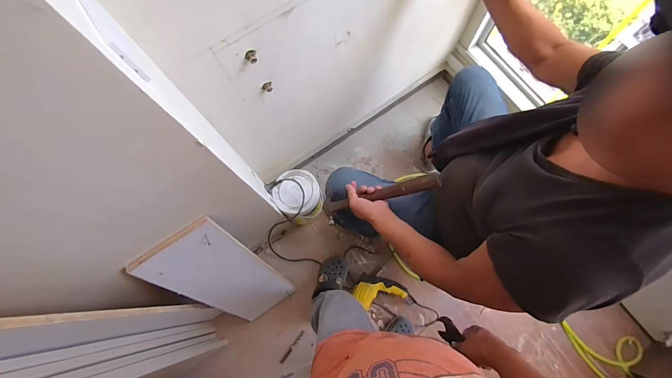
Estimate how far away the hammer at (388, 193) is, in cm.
85.6
